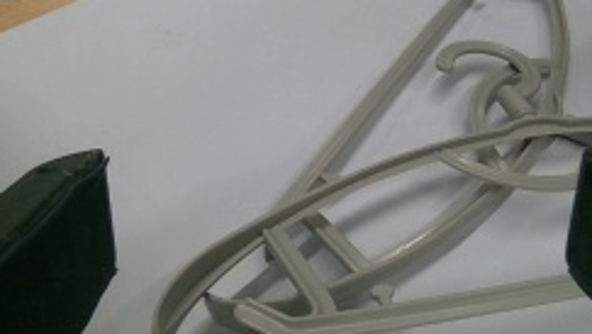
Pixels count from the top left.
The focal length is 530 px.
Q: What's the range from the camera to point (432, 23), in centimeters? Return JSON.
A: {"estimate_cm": 39.0}
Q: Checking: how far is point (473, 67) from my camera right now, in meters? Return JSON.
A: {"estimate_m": 0.360}
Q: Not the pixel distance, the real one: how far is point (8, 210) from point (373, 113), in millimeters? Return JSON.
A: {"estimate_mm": 273}
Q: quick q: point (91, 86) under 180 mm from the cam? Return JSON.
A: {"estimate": false}
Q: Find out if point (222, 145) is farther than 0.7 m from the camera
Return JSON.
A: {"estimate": false}
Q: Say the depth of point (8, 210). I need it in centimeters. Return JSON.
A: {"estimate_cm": 7.3}
